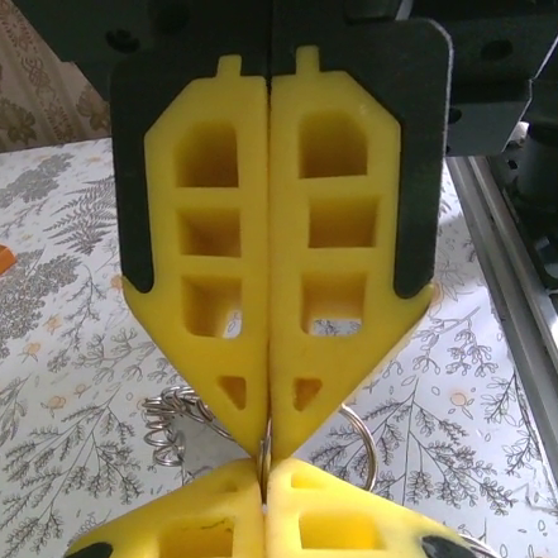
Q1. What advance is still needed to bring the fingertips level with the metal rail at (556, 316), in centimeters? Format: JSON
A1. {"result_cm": 21.9}

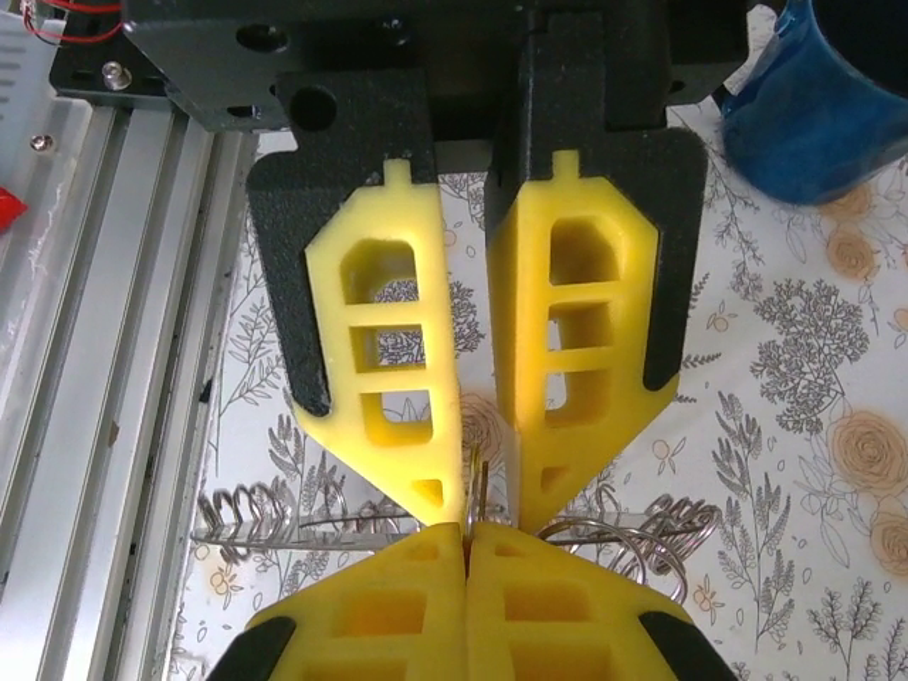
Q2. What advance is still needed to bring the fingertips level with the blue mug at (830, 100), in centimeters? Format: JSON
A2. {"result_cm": 18.8}

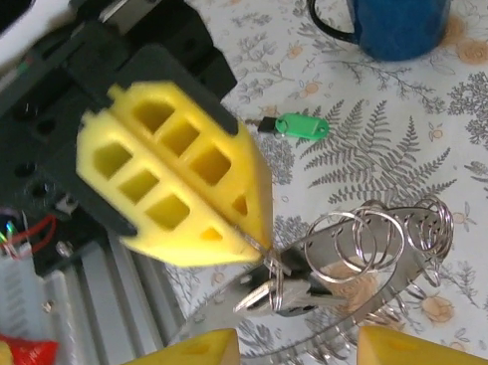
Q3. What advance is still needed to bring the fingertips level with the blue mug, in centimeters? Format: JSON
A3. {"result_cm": 25.5}

